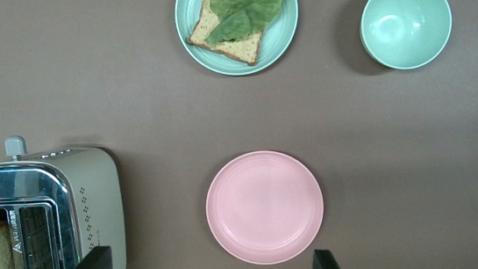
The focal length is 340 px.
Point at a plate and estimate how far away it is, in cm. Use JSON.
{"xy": [279, 33], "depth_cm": 55.8}
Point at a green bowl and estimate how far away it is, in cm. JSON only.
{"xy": [405, 25], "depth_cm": 54.8}
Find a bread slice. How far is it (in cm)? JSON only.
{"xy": [244, 51], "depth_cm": 54.9}
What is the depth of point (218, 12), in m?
0.541
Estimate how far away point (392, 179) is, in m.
0.587
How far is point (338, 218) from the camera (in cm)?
59.7
